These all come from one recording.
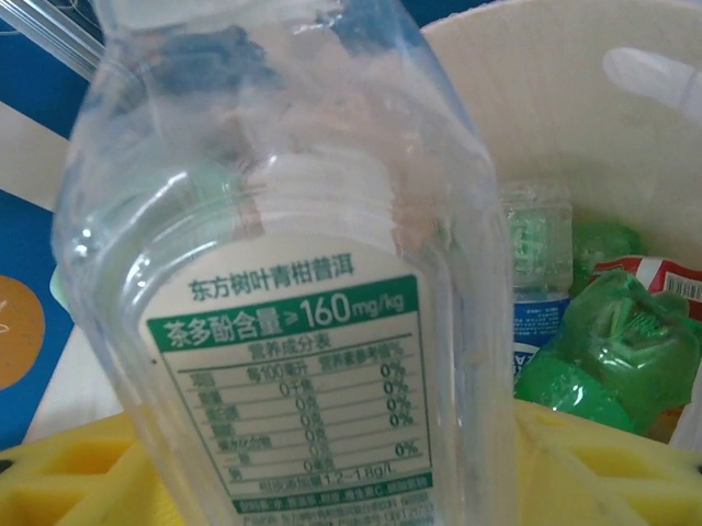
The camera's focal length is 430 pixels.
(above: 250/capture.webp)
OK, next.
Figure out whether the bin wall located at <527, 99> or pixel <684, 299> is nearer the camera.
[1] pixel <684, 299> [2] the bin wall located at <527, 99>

1

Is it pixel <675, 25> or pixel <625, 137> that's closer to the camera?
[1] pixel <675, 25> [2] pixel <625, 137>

1

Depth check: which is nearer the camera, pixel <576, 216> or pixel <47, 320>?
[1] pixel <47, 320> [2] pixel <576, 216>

2

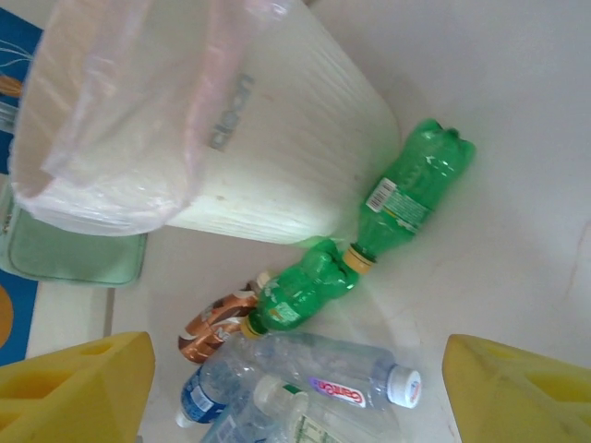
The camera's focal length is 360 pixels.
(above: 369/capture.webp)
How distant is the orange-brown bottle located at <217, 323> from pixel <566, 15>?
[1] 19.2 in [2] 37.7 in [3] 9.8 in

1

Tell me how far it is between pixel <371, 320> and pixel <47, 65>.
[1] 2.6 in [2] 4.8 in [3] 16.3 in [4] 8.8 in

3

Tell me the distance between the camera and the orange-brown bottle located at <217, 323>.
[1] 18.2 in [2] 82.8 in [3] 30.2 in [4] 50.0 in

1

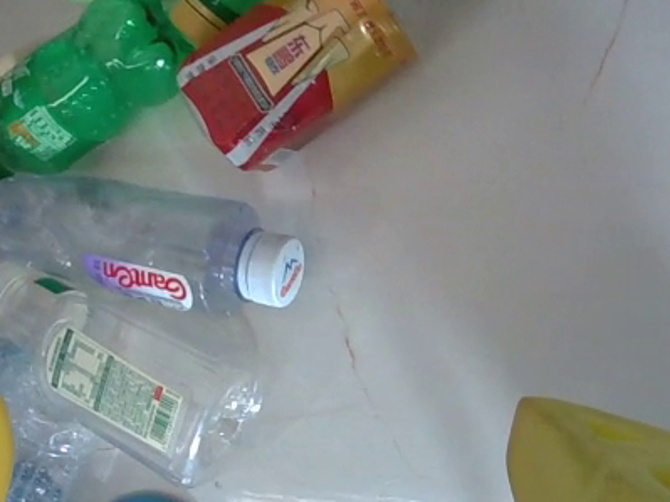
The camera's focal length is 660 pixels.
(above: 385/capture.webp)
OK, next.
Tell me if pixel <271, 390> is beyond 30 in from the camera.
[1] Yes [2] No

2

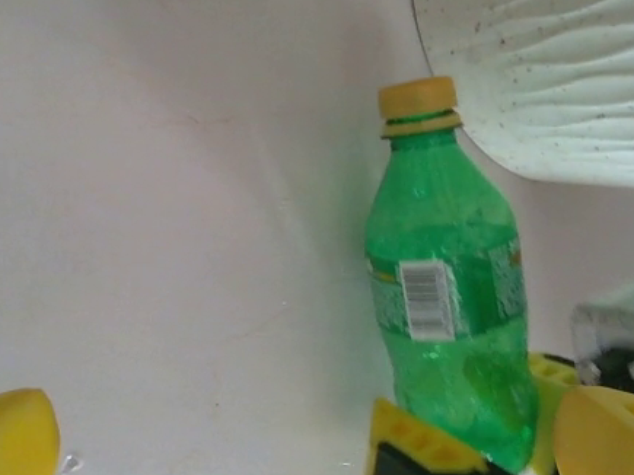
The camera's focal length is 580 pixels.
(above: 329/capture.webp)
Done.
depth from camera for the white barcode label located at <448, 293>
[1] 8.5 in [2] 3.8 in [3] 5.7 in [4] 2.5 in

1

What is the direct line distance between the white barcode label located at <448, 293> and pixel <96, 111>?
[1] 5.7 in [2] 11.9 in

1

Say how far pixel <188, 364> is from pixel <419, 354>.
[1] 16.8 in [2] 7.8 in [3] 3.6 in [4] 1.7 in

3

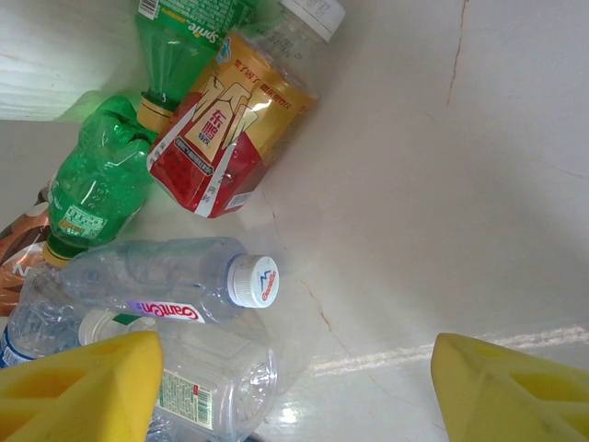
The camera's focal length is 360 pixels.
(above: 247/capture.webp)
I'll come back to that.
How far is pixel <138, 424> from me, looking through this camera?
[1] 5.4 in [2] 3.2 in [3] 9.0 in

2

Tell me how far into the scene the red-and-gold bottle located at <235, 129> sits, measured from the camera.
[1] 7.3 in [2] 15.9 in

1

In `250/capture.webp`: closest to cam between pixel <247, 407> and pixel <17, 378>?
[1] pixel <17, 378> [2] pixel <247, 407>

2

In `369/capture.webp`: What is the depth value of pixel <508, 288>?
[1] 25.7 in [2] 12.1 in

2

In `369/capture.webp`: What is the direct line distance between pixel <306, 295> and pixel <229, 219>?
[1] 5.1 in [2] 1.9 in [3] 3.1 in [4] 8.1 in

1

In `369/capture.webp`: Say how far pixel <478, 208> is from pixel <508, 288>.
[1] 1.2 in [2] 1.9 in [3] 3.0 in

3

